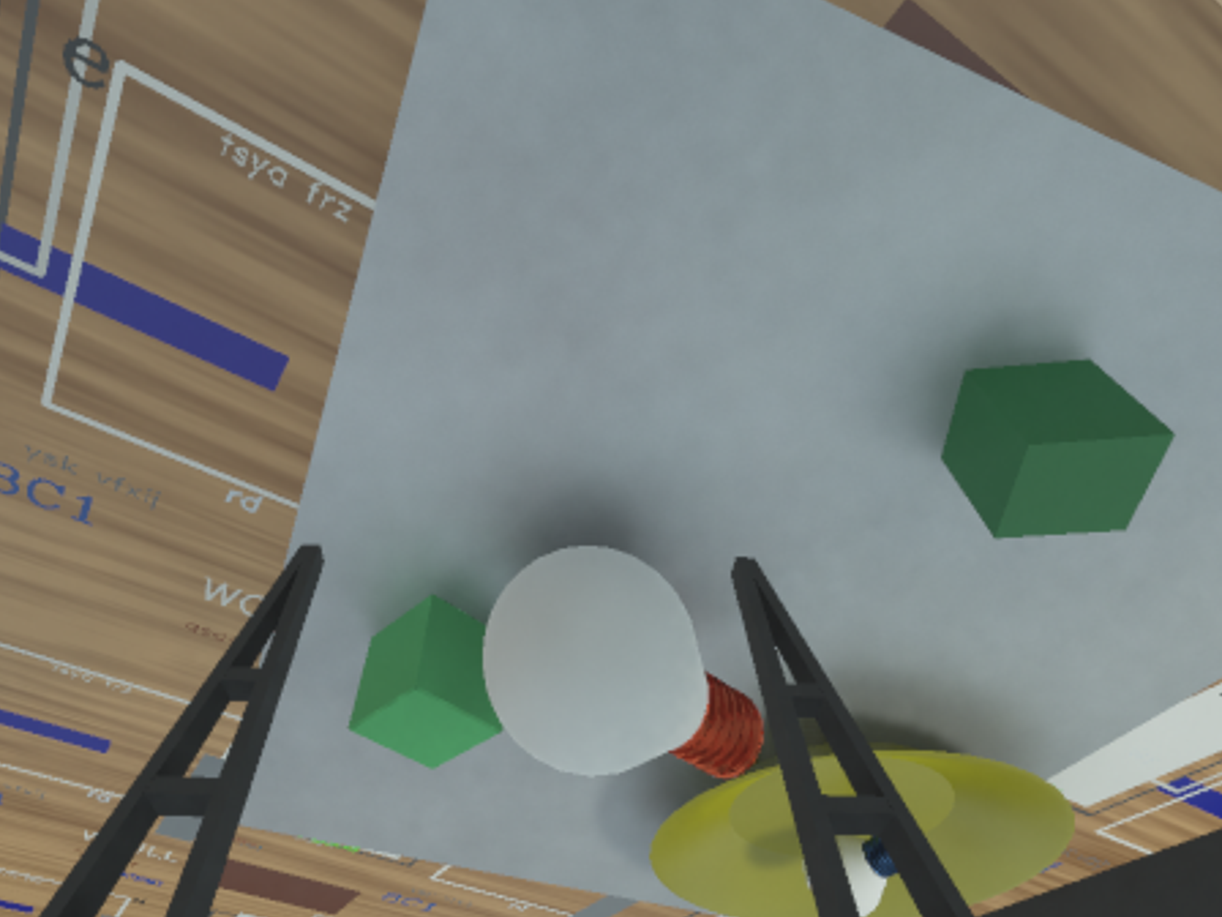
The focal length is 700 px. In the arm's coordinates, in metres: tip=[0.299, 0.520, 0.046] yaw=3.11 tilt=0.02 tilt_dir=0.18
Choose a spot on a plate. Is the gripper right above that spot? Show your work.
Plate: at (950, 803)
Going straight down, the gripper lands at: (536, 403)
Offset right in the image ≈ 0.176 m
Offset up in the image ≈ -0.193 m
Image right, in the arm's axes = (cos(yaw), sin(yaw)) = (cos(3.11), sin(3.11)) = (-1.000, 0.032)
Image up, in the arm's axes = (-sin(yaw), cos(yaw)) = (-0.032, -1.000)
Move = offset right × image right + offset up × image up = 0.176 × (-1.000, 0.032) + (-0.193) × (-0.032, -1.000) = (-0.170, 0.199) m
Goal = tip + move = (0.299, 0.520) + (-0.170, 0.199) = (0.129, 0.719) m
Distance to move = √((-0.170)² + 0.199²) = 0.262 m
Lined up (within 0.02 m)? 0.262 ≥ 0.02, so no
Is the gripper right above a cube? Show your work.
Cube: at (426, 686)
Going straight down, the gripper lands at: (536, 403)
Offset right in the image ≈ -0.029 m
Offset up in the image ≈ -0.079 m
Image right, in the arm's axes = (cos(yaw), sin(yaw)) = (cos(3.11), sin(3.11)) = (-1.000, 0.032)
Image up, in the arm's axes = (-sin(yaw), cos(yaw)) = (-0.032, -1.000)
Move = offset right × image right + offset up × image up = -0.029 × (-1.000, 0.032) + (-0.079) × (-0.032, -1.000) = (0.032, 0.078) m
Goal = tip + move = (0.299, 0.520) + (0.032, 0.078) = (0.331, 0.598) m
Distance to move = √(0.032² + 0.078²) = 0.084 m
Lined up (within 0.02 m)? 0.084 ≥ 0.02, so no
